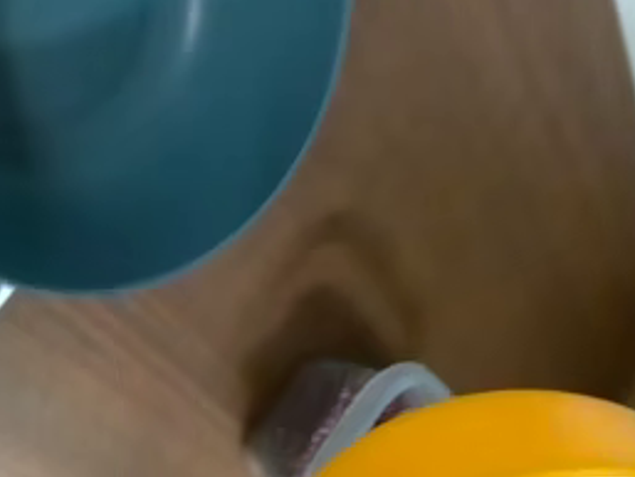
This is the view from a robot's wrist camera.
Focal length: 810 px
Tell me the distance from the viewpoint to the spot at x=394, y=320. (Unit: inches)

Approximately 20.8 in

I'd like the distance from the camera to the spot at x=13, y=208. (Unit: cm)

Approximately 25.7 cm

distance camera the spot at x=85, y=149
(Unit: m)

Approximately 0.286 m

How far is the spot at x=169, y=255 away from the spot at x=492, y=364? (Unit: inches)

Approximately 17.5 in

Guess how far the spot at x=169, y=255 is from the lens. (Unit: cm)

Approximately 25.6 cm

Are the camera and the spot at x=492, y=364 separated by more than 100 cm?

Nope

